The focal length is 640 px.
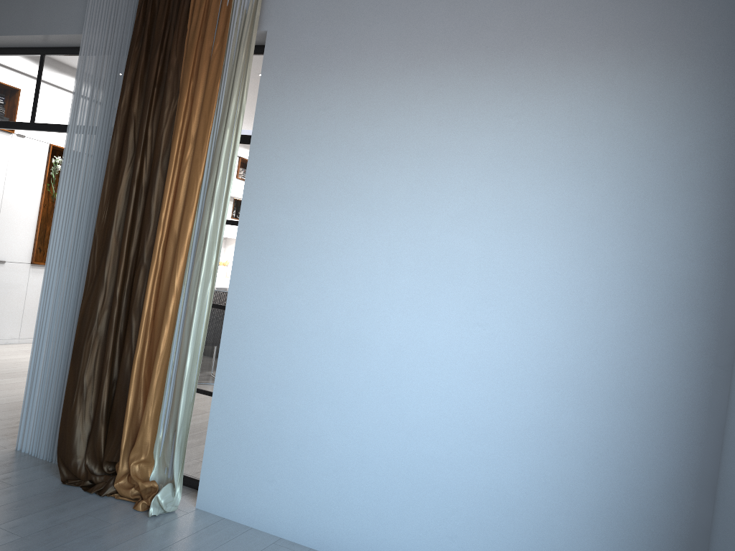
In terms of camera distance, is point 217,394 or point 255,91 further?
point 255,91

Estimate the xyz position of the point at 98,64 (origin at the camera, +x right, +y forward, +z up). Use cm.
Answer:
(-170, 402, 123)

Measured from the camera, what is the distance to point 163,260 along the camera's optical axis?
3.65 meters

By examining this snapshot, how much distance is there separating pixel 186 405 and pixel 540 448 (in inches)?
74.0

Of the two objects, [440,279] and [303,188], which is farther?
[303,188]

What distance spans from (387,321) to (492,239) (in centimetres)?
66

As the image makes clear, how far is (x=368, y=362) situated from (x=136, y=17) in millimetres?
2477

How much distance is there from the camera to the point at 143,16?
3807 millimetres

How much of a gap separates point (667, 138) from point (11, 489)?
372 cm

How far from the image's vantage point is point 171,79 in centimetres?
371

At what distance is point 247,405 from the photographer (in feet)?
11.3

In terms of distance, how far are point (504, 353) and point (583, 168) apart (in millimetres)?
911

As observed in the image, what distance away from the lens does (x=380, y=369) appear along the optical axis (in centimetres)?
317

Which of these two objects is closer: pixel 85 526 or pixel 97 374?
pixel 85 526

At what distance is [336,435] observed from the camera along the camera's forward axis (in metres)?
3.24

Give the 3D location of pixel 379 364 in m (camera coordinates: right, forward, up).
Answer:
(0.06, 3.18, -0.53)

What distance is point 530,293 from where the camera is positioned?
9.57 feet

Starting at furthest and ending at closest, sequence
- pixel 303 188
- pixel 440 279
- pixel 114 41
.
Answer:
pixel 114 41, pixel 303 188, pixel 440 279

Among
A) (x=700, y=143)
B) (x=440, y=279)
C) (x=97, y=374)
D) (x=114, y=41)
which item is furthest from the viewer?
(x=114, y=41)

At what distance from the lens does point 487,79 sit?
10.1ft

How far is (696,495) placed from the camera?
260cm

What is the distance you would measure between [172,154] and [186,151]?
0.28 ft

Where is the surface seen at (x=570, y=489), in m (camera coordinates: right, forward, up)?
(0.89, 2.78, -1.01)
